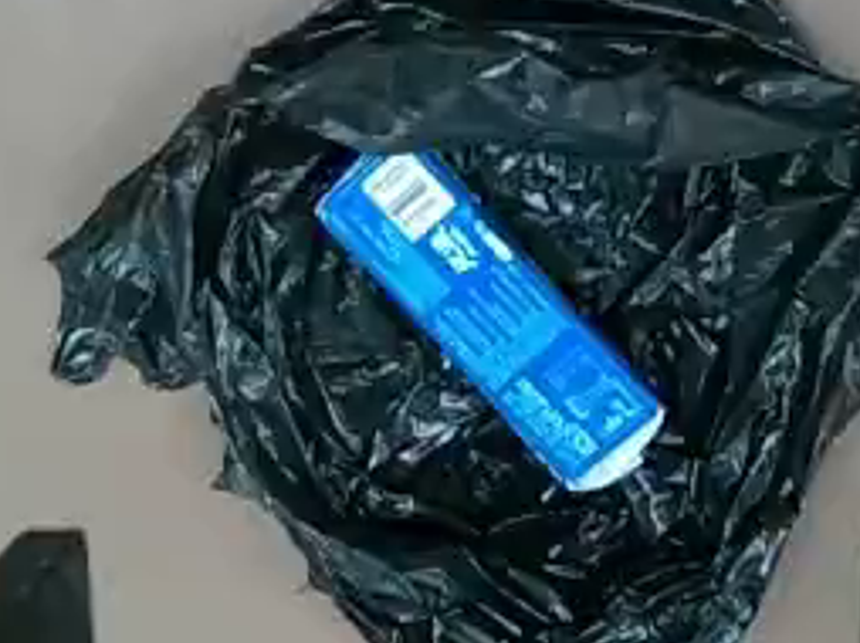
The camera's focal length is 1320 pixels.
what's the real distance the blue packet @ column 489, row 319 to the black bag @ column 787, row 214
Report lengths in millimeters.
153 millimeters.
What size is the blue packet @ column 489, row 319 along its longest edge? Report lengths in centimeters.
19.1 centimeters.
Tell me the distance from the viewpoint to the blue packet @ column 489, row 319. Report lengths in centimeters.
58.4 centimeters.
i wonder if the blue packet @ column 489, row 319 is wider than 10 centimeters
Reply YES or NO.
NO.
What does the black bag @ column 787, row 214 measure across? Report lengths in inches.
13.1 inches.
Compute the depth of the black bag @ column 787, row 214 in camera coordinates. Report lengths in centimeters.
62.7 centimeters.
